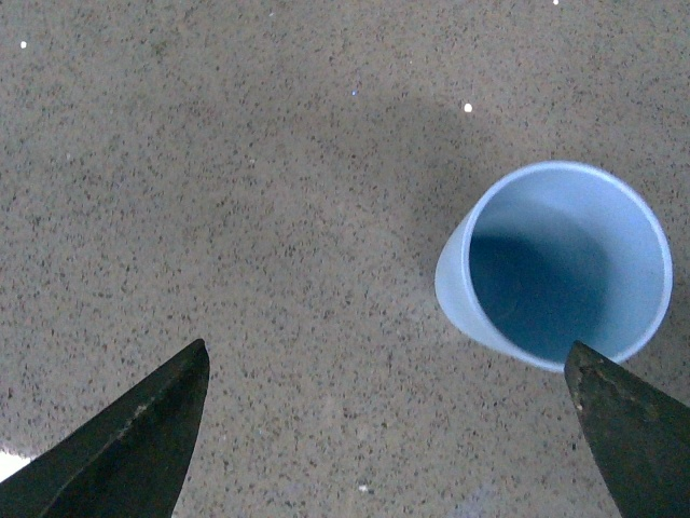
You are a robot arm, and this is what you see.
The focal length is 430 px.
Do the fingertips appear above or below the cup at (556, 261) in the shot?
The fingertips appear below the cup at (556, 261) in the shot.
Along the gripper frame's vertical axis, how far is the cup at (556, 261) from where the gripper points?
Go 38 millimetres down.
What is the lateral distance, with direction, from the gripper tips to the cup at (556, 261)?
Estimate: 100 millimetres right.
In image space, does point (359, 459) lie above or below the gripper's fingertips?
In the image, point (359, 459) is below the gripper's fingertips.
